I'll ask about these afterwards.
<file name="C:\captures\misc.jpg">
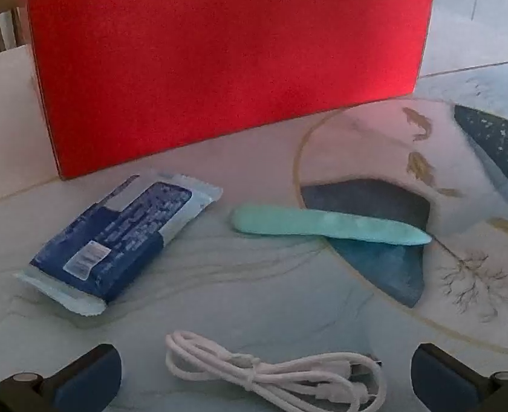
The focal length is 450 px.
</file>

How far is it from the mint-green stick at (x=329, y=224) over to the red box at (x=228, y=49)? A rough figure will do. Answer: 5 inches.
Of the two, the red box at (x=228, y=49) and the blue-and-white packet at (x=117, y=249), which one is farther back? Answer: The red box.
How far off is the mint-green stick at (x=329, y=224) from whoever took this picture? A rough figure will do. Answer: 8 inches.
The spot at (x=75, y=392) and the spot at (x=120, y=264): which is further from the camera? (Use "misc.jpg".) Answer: The spot at (x=120, y=264).
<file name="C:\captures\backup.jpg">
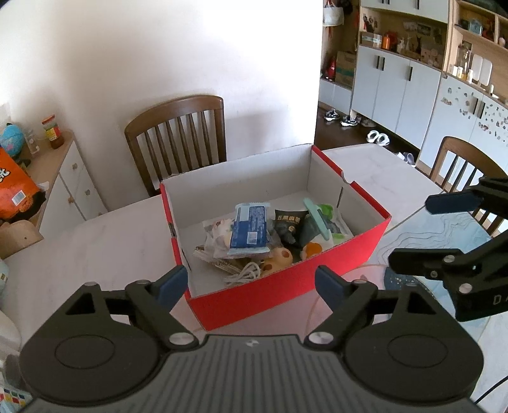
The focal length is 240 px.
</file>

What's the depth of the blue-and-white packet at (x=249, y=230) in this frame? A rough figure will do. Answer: 12 inches.
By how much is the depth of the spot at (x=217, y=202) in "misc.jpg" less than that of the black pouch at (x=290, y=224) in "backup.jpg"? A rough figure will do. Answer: 5 inches.
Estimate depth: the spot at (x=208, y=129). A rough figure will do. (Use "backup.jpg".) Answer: 42 inches.
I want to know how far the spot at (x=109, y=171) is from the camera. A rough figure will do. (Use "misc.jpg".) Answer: 10 inches.
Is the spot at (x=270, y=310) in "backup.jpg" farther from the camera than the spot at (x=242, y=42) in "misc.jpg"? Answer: Yes.
